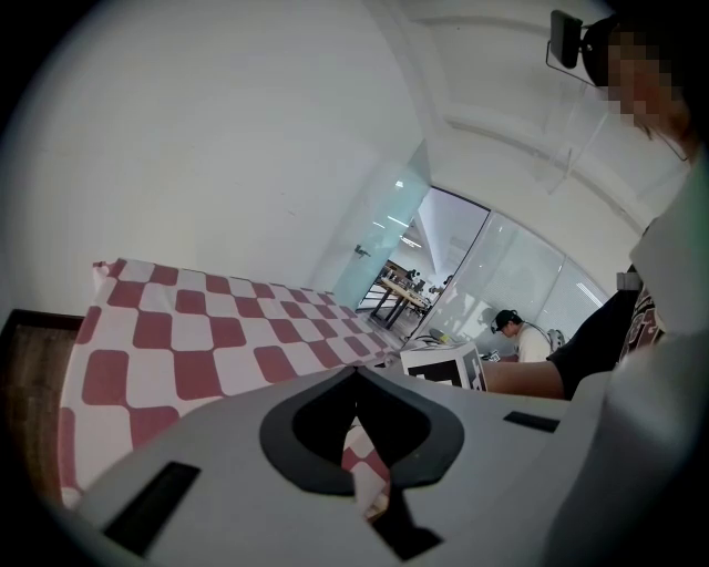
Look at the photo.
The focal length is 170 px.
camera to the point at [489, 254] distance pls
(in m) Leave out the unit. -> 1.74
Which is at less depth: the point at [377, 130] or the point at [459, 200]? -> point at [377, 130]
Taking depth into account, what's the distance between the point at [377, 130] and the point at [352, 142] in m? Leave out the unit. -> 0.29
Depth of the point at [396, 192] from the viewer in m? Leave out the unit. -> 1.63
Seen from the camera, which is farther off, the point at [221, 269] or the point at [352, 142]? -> point at [352, 142]
